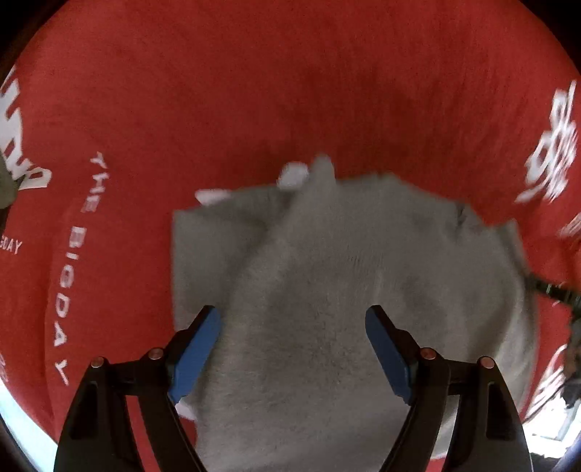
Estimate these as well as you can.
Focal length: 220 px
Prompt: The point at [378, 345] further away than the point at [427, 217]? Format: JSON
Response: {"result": false}

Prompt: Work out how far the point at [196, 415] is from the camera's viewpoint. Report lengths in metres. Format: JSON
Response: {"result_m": 0.130}

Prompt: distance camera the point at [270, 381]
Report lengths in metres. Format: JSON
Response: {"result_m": 0.142}

